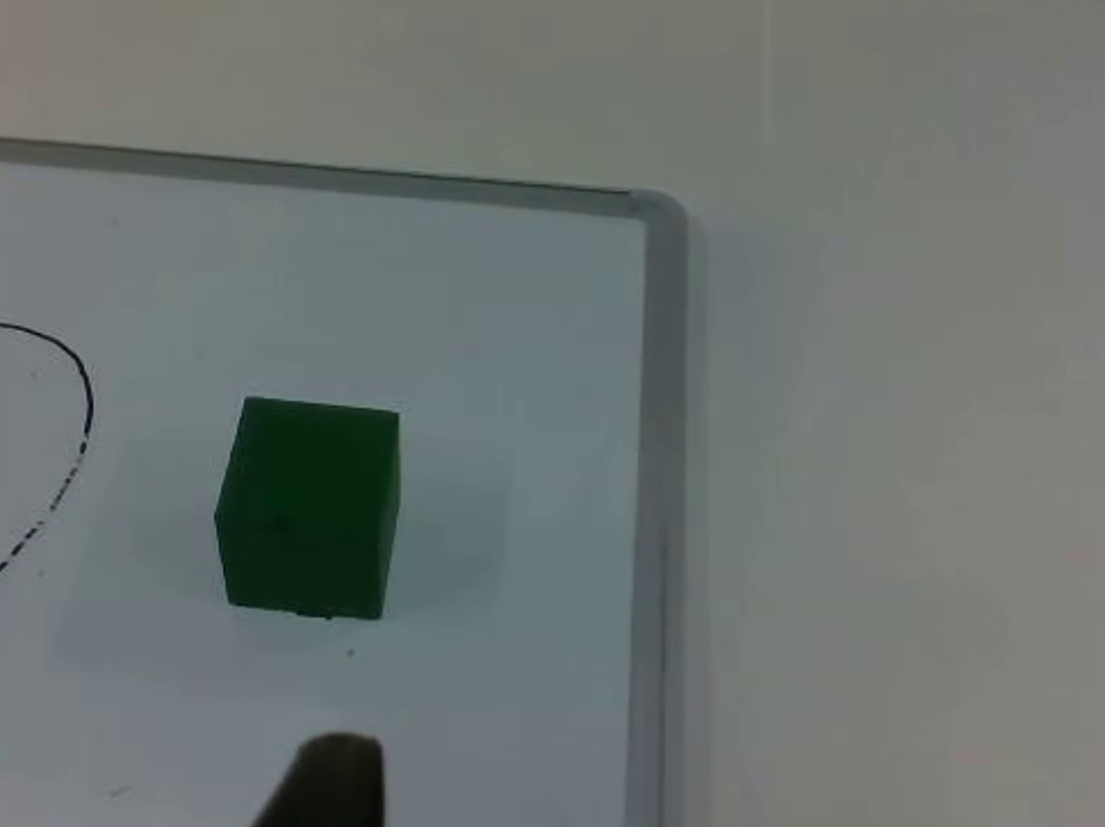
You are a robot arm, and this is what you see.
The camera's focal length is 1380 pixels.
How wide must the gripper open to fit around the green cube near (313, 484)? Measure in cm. Approx. 5.3 centimeters.
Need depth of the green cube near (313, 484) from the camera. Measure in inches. Approx. 16.4 inches.
